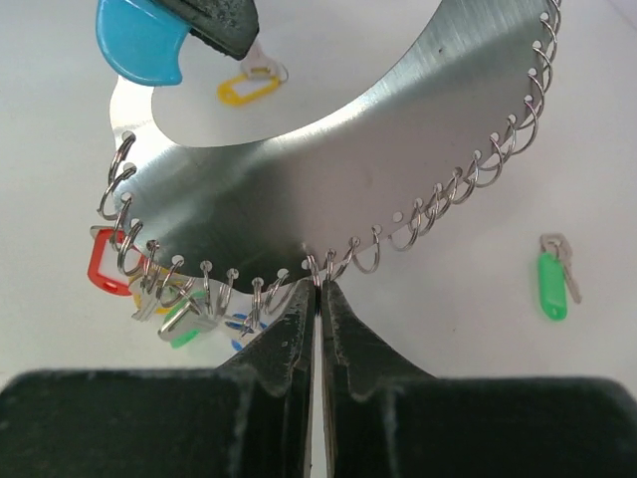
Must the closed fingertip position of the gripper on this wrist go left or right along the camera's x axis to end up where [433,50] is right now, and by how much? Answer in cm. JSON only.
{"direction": "right", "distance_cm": 4.1}

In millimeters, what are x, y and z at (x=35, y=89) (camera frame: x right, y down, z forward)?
(-176, -93, 265)

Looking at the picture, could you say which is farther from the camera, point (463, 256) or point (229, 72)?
point (229, 72)

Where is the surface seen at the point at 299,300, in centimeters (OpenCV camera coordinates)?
(-0.5, 1.7, 12.2)

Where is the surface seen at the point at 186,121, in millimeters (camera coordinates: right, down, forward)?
(-86, -76, 280)

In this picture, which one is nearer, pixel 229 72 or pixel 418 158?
pixel 418 158

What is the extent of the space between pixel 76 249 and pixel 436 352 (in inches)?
8.21

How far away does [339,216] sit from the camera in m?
0.149

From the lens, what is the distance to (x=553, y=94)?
0.390m

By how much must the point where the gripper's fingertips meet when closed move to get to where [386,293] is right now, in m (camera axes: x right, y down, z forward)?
(0.042, 0.016, 0.111)

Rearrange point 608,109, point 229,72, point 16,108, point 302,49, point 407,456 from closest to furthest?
point 407,456 < point 16,108 < point 229,72 < point 302,49 < point 608,109

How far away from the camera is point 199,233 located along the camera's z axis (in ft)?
0.499

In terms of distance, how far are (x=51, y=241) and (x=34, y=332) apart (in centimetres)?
4.8

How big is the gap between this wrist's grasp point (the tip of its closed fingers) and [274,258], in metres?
0.019

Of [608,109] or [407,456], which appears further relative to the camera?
[608,109]

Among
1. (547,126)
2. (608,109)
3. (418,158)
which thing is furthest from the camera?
(608,109)

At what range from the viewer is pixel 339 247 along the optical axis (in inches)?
5.93

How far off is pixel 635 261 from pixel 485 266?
0.135 m

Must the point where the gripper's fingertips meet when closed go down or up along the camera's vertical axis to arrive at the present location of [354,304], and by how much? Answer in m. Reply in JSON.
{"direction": "down", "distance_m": 0.021}

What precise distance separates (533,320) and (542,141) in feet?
0.539

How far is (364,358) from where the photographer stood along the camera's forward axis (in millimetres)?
83

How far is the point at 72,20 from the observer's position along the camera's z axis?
29.5 cm

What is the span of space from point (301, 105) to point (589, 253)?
240mm

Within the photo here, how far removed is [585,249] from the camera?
1.033ft

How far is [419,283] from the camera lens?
10.56 inches

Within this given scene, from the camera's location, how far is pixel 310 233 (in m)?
0.150
